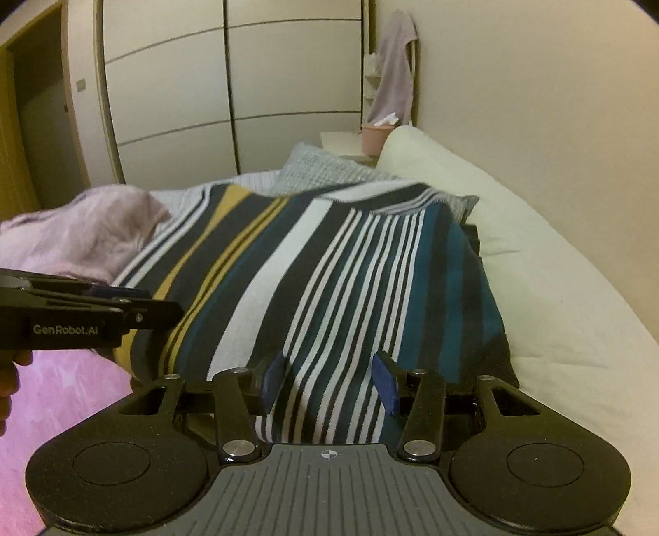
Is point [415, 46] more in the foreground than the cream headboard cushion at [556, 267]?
no

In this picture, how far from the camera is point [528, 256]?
37.0 cm

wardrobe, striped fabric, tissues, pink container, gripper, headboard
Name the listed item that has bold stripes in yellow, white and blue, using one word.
Fabric

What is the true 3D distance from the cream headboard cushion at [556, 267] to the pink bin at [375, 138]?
97.7 cm

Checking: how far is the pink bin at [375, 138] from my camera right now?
112.5 cm

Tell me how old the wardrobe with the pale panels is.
Can't tell from the photo.

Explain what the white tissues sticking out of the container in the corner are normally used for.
Tissues are normally used for wiping noses, hands or small spills.

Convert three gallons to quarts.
Three gallons is equal to 12 quarts.

